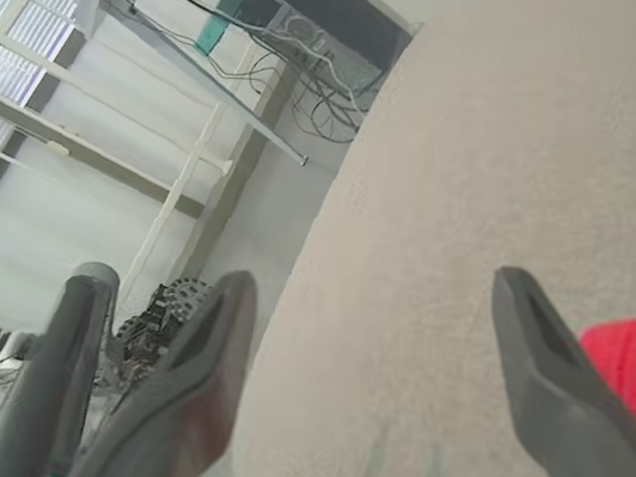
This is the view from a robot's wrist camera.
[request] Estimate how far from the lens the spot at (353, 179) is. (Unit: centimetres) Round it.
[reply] 54 cm.
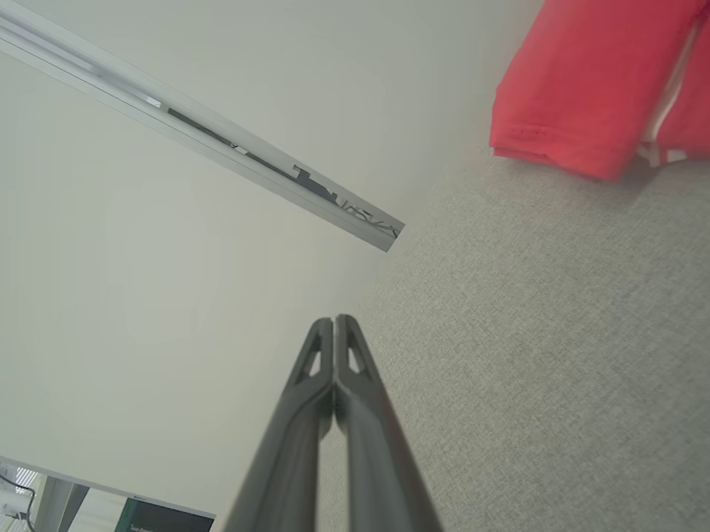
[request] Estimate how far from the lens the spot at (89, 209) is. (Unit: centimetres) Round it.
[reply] 67 cm.
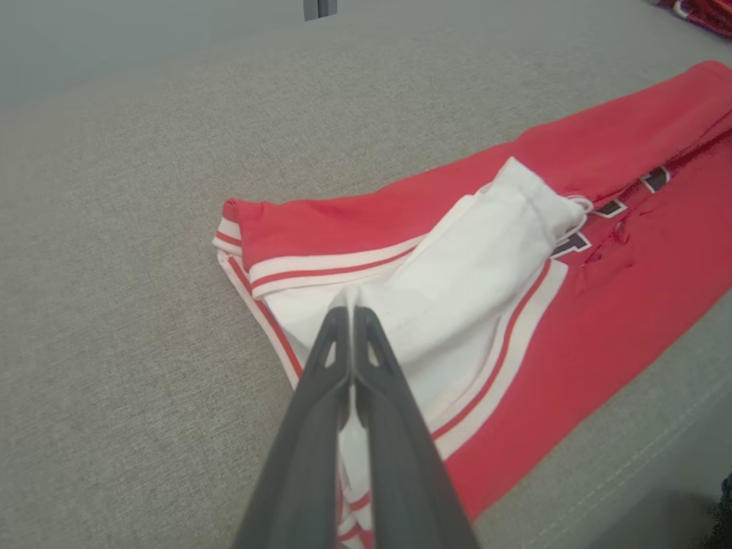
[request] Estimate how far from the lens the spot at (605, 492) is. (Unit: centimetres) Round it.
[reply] 18 cm.
